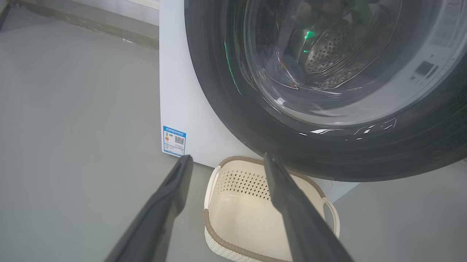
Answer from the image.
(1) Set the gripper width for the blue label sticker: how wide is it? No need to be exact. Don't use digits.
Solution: six centimetres
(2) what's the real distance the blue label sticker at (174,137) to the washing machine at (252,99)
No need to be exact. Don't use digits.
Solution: twenty-five centimetres
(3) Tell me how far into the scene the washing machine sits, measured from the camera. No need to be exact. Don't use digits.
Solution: thirty-five centimetres
